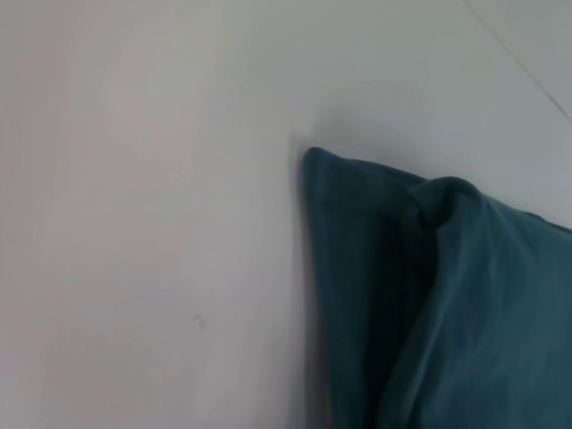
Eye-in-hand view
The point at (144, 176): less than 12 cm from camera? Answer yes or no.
no
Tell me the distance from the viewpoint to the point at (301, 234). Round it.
approx. 21 cm
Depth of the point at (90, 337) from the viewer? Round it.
approx. 15 cm
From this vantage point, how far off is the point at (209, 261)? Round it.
approx. 18 cm
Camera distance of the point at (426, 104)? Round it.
approx. 27 cm
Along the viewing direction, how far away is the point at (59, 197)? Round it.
approx. 15 cm
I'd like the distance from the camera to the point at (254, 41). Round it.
approx. 21 cm
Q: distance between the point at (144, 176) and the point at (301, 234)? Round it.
approx. 7 cm
